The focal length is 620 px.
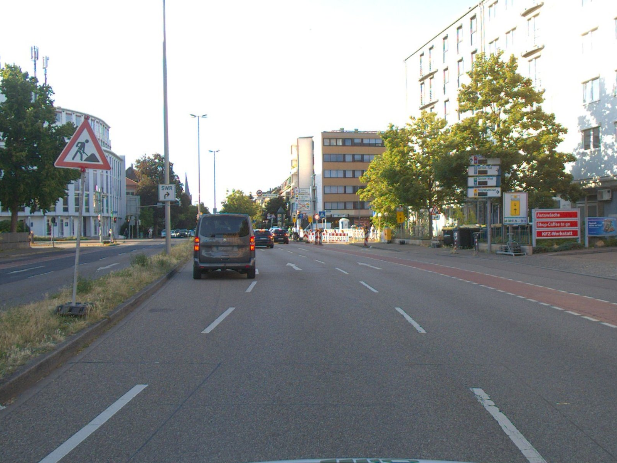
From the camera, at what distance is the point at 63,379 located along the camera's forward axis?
20.9 feet

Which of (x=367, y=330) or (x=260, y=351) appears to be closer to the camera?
(x=260, y=351)

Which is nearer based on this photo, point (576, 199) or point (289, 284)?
point (289, 284)

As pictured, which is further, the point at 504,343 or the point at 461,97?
the point at 461,97

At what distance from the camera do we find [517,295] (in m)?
13.8

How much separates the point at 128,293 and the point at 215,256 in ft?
17.5

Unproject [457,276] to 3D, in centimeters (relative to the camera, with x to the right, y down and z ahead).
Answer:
(459, 133, 1894)

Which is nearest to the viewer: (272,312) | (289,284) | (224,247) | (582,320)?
(582,320)

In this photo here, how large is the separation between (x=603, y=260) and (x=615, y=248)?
24.1 ft

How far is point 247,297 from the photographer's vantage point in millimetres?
13604

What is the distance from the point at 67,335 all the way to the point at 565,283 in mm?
13665

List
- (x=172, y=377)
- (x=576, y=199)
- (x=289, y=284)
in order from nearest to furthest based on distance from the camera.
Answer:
(x=172, y=377), (x=289, y=284), (x=576, y=199)

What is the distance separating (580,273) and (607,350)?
1420cm

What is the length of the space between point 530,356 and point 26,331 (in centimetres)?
622

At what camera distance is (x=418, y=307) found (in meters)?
11.8

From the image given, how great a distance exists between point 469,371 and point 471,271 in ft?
51.0

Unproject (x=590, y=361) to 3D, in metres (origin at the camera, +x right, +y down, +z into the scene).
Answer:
(3.25, 1.43, 7.02)

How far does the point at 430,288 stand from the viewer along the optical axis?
15.5 m

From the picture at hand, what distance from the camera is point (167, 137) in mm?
29179

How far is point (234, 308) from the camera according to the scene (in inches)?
469

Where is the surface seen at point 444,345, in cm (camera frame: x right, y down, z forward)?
(176, 141, 800)

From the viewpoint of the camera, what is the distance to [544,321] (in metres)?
10.1

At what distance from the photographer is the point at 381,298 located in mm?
13431
